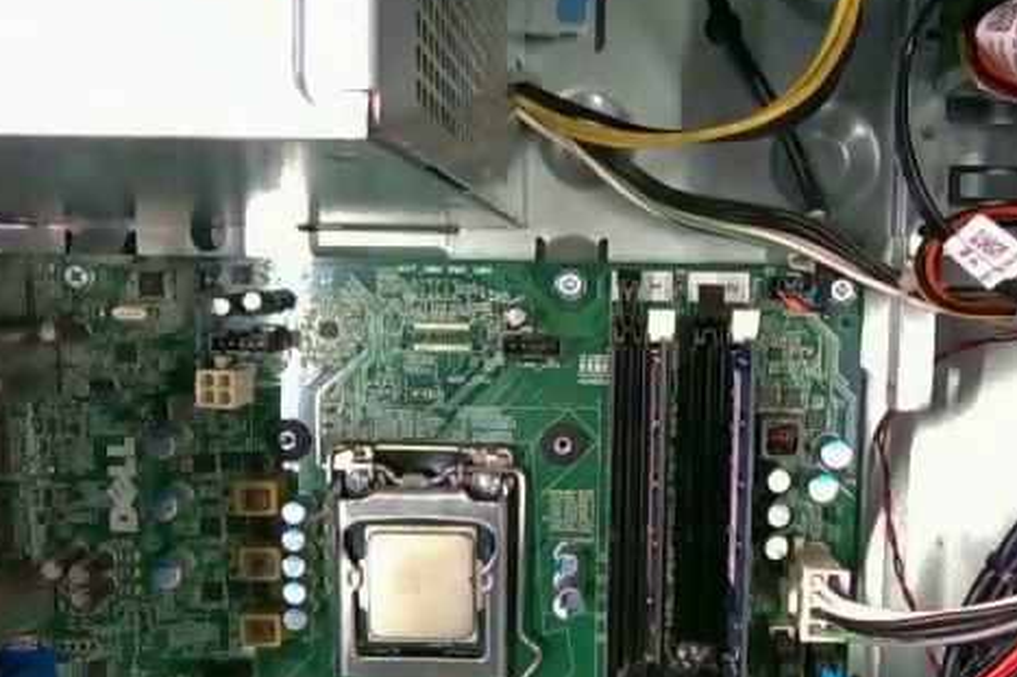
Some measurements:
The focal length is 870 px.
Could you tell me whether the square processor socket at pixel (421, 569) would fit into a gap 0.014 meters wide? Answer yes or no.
No.
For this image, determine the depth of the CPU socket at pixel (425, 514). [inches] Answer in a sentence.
The depth of the CPU socket at pixel (425, 514) is 9.2 inches.
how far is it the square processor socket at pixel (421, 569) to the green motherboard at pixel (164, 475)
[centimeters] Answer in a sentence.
Measured point to point, the square processor socket at pixel (421, 569) and the green motherboard at pixel (164, 475) are 7.7 centimeters apart.
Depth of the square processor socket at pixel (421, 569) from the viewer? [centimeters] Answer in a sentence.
The square processor socket at pixel (421, 569) is at a depth of 23.4 centimeters.
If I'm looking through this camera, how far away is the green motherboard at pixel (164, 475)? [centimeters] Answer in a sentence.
In camera coordinates, the green motherboard at pixel (164, 475) has a depth of 23.8 centimeters.
